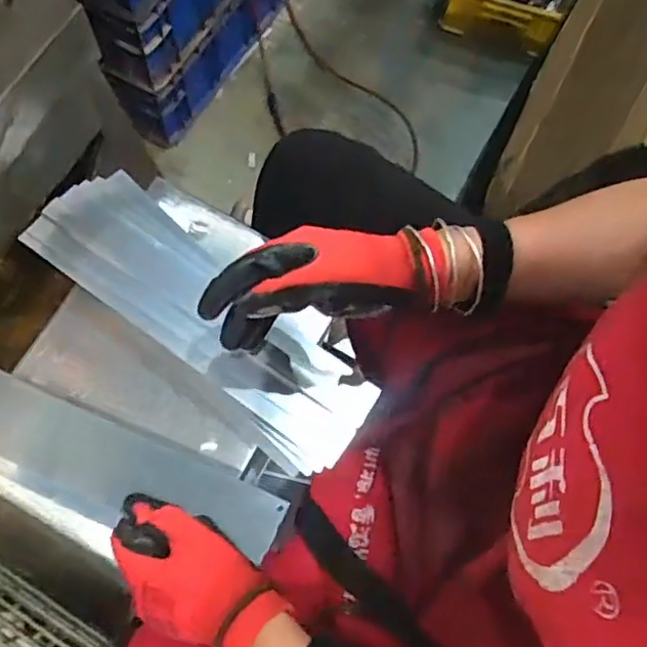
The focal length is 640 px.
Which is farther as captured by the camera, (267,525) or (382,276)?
(267,525)

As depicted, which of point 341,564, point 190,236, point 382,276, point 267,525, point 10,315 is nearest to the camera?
point 382,276

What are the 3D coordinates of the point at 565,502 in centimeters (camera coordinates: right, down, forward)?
(11.7, 8.6, 30.9)

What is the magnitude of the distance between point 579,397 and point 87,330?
42.0cm

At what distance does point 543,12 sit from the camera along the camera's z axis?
1.19 meters

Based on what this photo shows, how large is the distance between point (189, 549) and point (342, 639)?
15.3 centimetres

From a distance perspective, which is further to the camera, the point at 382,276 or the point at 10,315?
the point at 10,315

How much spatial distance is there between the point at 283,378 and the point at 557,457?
258 mm

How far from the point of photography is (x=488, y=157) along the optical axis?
1.39 metres

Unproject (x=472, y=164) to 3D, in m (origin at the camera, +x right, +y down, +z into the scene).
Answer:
(0.328, -0.351, 1.398)

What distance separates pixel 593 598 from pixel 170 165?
112.5cm

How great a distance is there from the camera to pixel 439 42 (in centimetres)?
130.7

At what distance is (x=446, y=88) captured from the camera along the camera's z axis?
4.294 ft

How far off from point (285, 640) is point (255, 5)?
3.790ft

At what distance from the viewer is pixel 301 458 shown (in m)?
0.52

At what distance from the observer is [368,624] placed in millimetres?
486

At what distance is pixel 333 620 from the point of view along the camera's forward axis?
49.3 centimetres

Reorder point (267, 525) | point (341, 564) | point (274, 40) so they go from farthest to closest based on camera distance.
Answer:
point (274, 40) > point (341, 564) > point (267, 525)

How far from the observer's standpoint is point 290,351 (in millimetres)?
543

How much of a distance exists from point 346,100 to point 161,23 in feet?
1.43

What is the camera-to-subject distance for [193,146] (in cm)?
122.7

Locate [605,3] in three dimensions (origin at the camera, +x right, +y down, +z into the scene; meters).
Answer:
(0.517, -0.587, 1.160)

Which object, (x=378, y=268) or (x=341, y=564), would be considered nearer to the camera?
(x=378, y=268)
